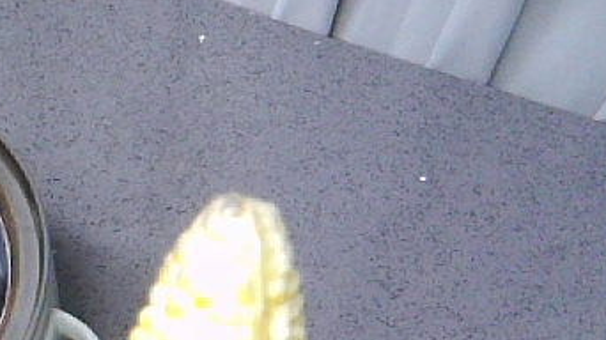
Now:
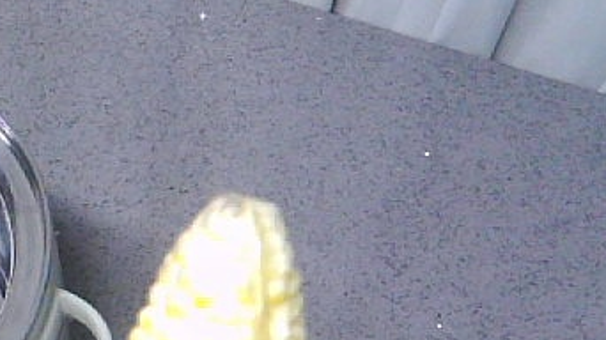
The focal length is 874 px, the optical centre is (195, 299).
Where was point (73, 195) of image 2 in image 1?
[71, 214]
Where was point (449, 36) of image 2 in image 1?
[446, 62]
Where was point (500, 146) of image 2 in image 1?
[496, 171]
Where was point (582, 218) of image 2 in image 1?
[576, 245]
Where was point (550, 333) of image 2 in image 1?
out of view
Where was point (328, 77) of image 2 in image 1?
[326, 100]
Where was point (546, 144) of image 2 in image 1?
[541, 170]
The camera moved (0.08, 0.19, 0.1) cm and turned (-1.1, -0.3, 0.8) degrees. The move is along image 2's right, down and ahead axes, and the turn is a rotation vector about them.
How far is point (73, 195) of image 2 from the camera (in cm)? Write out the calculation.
In image 1: (71, 214)
Lens distortion: small
With the camera's turn undone = (71, 214) rotated by (1.1, 0.3, -0.8) degrees = (74, 199)
Parallax in y = 199 - 195 = 4 px, too small to triangulate
Depth: about 55.2 cm
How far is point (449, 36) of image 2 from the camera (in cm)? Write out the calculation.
In image 1: (446, 62)
Lens distortion: small
With the camera's turn undone = (446, 62) rotated by (1.1, 0.3, -0.8) degrees = (449, 40)
Parallax in y = 40 - 36 = 4 px, too small to triangulate
Depth: about 64.2 cm
